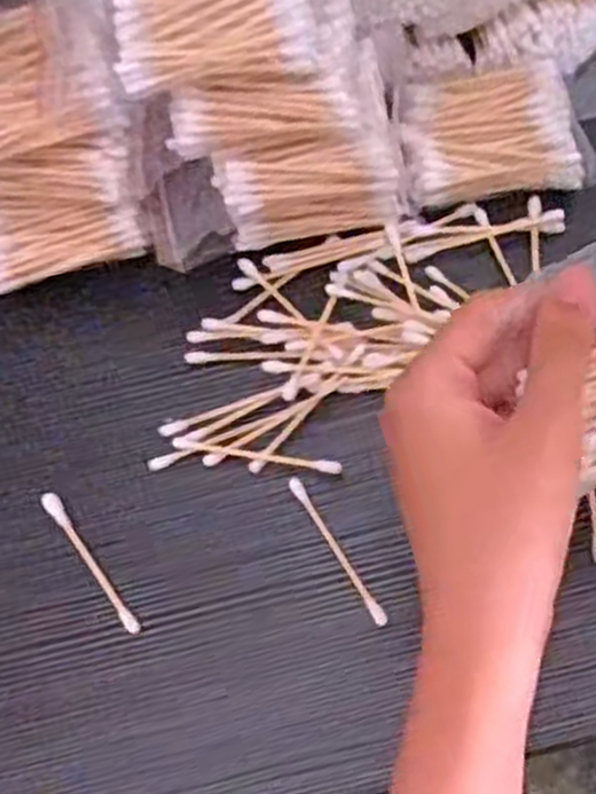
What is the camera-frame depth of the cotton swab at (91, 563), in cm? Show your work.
Edge pixels: (44, 493), (138, 634)
Real span parallel to the image plane: about 6.7 cm
Span in the image = sqrt((138 - 44)^2 + (634 - 493)^2) = 169 px
Focal length: about 870 px
Depth = focal length * real span / span in the image = 870 * 6.7 / 169 = 34.5 cm
